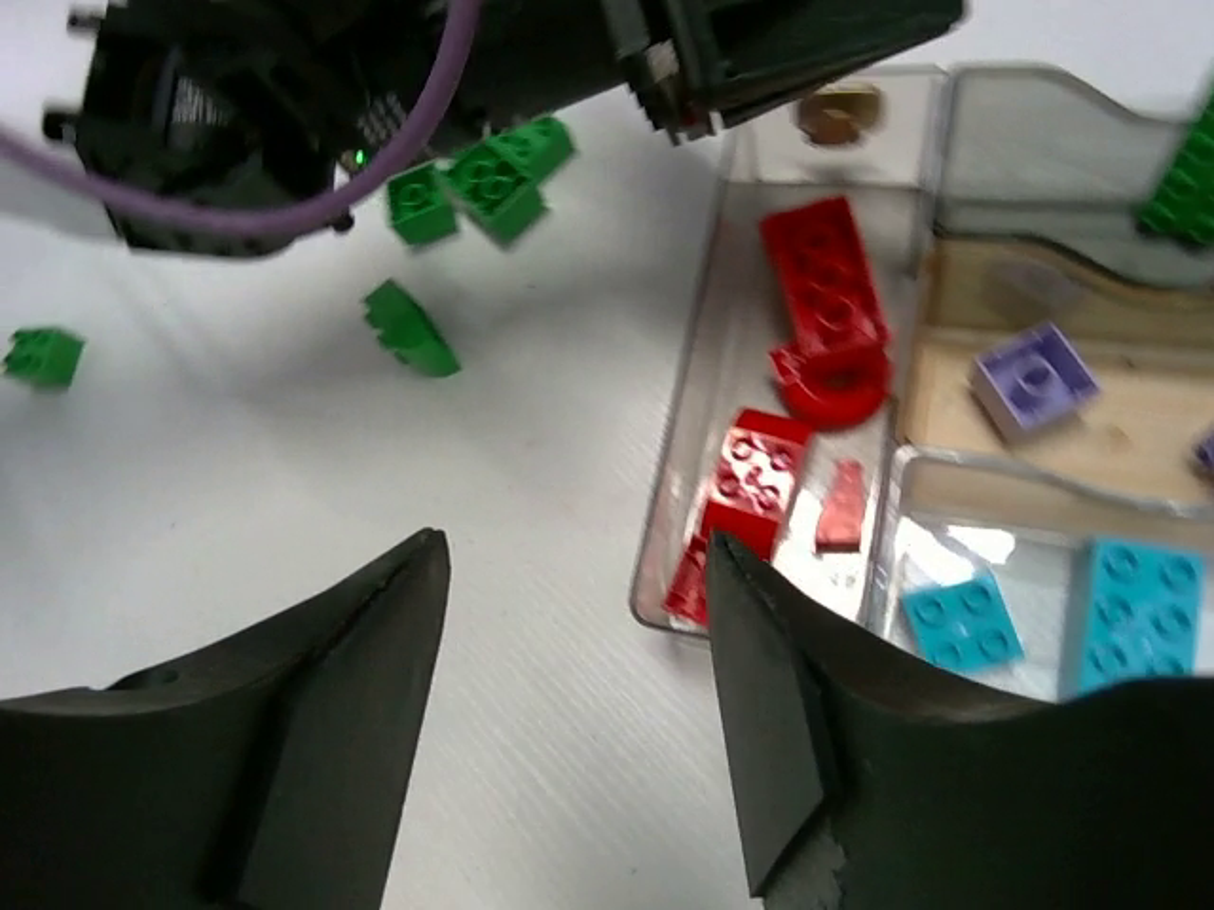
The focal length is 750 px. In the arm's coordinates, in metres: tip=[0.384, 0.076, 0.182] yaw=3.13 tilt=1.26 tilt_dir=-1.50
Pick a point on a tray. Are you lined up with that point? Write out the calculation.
Tray: at (962, 516)
Spot straight below the gripper: (693, 651)
Offset right in the picture: about 0.105 m
Offset up in the picture: about 0.046 m
Picture right, in the arm's axes = (cos(yaw), sin(yaw)) = (cos(3.13), sin(3.13)) = (-1.000, 0.012)
Picture up, in the arm's axes = (-sin(yaw), cos(yaw)) = (-0.012, -1.000)
Move = offset right * picture right + offset up * picture up = 0.105 * (-1.000, 0.012) + 0.046 * (-0.012, -1.000) = (-0.106, -0.045) m
New position = tip + move = (0.384, 0.076) + (-0.106, -0.045) = (0.278, 0.031) m
Length of the move = sqrt((-0.106)^2 + (-0.045)^2) = 0.115 m
Lined up (within 0.02 m)? 0.115 >= 0.02, so no
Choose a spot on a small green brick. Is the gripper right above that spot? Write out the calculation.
Small green brick: at (44, 355)
Spot straight below the gripper: (693, 651)
Offset right in the picture: about -0.377 m
Offset up in the picture: about 0.175 m
Picture right, in the arm's axes = (cos(yaw), sin(yaw)) = (cos(3.13), sin(3.13)) = (-1.000, 0.012)
Picture up, in the arm's axes = (-sin(yaw), cos(yaw)) = (-0.012, -1.000)
Move = offset right * picture right + offset up * picture up = -0.377 * (-1.000, 0.012) + 0.175 * (-0.012, -1.000) = (0.375, -0.180) m
New position = tip + move = (0.384, 0.076) + (0.375, -0.180) = (0.759, -0.104) m
Length of the move = sqrt(0.375^2 + (-0.180)^2) = 0.416 m
Lined up (within 0.02 m)? 0.416 >= 0.02, so no
